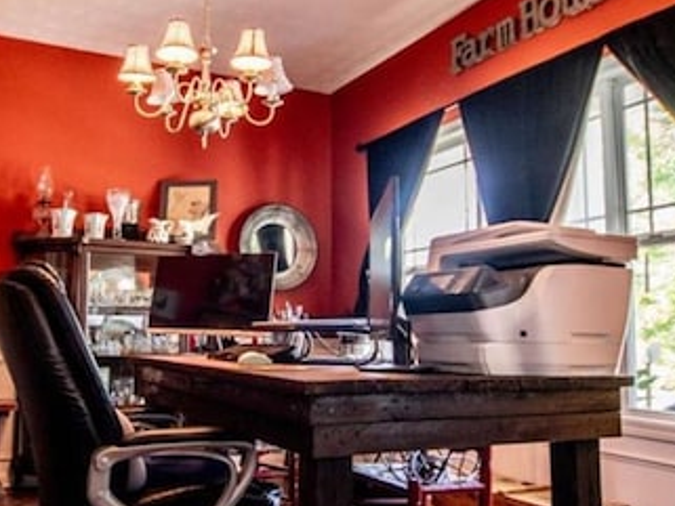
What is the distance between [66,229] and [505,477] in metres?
2.82

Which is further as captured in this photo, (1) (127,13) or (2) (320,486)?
(1) (127,13)

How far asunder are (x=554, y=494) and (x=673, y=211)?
1.64 metres

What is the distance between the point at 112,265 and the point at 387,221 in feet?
8.90

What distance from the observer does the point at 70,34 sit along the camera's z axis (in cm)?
412

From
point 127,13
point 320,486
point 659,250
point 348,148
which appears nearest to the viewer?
point 320,486

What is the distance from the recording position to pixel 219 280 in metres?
2.69

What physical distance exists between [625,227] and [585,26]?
0.94m

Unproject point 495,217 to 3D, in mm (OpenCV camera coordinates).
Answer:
(784, -178, 3540)

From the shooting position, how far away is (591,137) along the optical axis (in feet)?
11.0

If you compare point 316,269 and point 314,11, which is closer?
point 314,11

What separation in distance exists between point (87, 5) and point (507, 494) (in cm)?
343

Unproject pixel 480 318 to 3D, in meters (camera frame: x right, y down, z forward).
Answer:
(0.35, 0.16, 1.71)

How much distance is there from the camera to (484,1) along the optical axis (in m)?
3.83

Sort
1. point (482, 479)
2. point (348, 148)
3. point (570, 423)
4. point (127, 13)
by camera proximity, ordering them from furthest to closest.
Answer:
1. point (348, 148)
2. point (127, 13)
3. point (482, 479)
4. point (570, 423)

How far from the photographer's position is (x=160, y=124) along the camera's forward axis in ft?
14.9

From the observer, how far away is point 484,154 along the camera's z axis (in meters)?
3.66

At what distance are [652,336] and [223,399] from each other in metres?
2.11

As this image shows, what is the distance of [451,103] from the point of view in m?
4.00

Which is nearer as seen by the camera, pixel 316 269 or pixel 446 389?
pixel 446 389

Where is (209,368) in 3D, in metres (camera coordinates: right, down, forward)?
(-0.35, 0.31, 1.77)

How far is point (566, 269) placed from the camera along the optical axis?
67.8 inches

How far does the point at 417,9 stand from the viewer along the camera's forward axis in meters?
4.04
